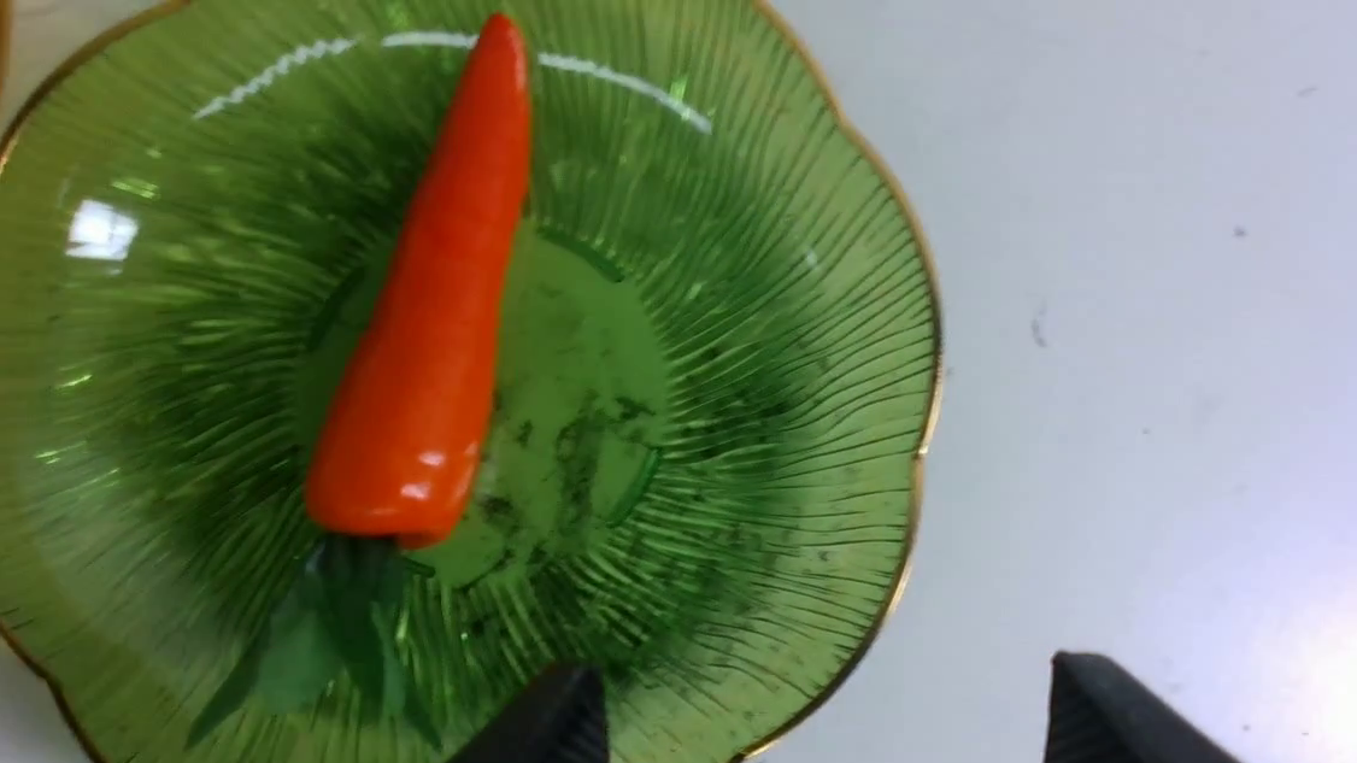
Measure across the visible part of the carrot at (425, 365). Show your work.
Physical span ≈ 13.4 cm
Edge pixels: (372, 537), (524, 50)
Span in pixels = √((524 - 372)² + (537 - 50)²) = 510 px
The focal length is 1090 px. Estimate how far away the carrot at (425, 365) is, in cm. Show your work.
Distance = focal length · physical span / span in pixels = 1090 · 13.4 / 510 = 28.6 cm
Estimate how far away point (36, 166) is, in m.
0.263
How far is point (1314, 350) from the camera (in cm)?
35.4
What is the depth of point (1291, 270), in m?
0.353
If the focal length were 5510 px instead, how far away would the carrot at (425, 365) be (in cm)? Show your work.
Distance = focal length · physical span / span in pixels = 5510 · 13.4 / 510 = 144.8 cm
